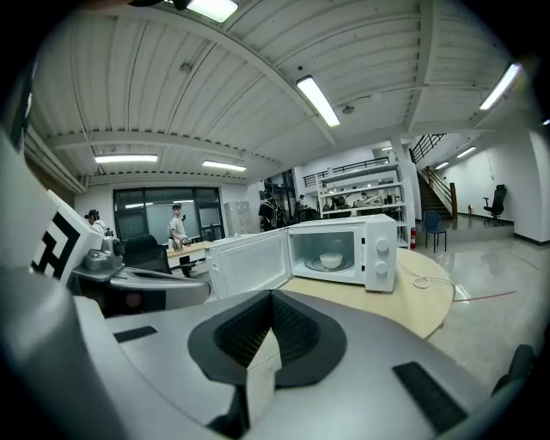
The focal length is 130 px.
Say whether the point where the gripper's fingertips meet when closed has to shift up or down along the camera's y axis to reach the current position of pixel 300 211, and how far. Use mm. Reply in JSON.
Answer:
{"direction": "up", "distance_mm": 221}

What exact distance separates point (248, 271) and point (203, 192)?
15.909 feet

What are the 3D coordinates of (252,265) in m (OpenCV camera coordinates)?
(-0.077, 0.158, 0.482)

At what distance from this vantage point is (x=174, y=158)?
2630 mm

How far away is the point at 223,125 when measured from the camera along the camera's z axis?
1.991 metres

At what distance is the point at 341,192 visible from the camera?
9.745ft

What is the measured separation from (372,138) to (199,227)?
5881 mm

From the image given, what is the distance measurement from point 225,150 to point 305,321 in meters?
3.405

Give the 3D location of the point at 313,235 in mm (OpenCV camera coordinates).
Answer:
(262, 73, 812)

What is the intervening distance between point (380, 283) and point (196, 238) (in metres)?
4.932

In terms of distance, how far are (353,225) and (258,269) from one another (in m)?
0.396

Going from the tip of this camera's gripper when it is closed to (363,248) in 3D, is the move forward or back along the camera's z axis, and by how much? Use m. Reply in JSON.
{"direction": "forward", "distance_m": 0.301}

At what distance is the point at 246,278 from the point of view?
1.506ft

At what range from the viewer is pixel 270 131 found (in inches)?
97.50

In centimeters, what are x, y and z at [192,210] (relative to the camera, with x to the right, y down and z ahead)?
(-278.7, -50.9, 415.3)

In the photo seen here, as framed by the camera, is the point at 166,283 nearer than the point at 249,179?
Yes

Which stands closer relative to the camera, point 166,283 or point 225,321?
point 225,321

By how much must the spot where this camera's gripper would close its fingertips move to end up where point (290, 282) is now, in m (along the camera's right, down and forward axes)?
(0.096, 0.226, 0.489)

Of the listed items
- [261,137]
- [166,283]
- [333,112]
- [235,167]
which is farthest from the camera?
[235,167]

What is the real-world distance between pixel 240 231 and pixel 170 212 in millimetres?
2519

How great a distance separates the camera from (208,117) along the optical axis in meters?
1.694

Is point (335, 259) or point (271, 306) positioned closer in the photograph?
point (271, 306)

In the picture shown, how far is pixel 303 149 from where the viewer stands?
11.442 ft

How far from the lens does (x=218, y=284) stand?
38.0 centimetres

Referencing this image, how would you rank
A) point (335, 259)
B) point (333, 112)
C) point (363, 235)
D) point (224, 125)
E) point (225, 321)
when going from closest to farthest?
point (225, 321), point (363, 235), point (335, 259), point (333, 112), point (224, 125)

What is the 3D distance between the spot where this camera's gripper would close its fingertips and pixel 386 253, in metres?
0.436

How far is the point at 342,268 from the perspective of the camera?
1.708 ft
